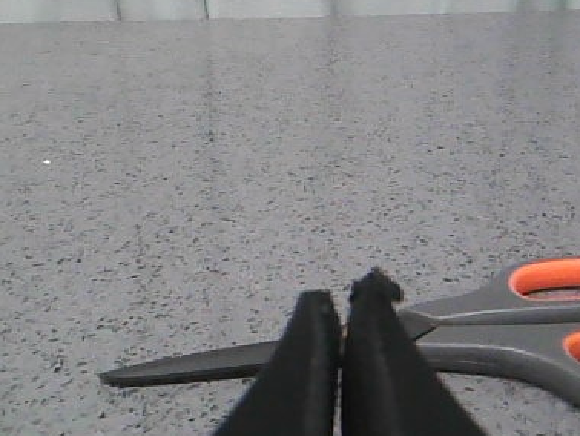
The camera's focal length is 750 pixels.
<question>Along the viewing direction, how far away is the scissors at (574, 335)? Give it in inches. Round it.</question>
<answer>9 inches</answer>
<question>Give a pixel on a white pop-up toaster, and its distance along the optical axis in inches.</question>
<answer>No white pop-up toaster in this image</answer>
<question>Along the viewing direction, how far away is point (500, 201)? Give it in inches. Round it.</question>
<answer>13 inches</answer>
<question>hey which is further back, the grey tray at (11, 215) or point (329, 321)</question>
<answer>Can't see any grey tray</answer>
<question>How far does point (496, 215) lie from the point of view of this shot? Give it in inches. Round it.</question>
<answer>13 inches</answer>
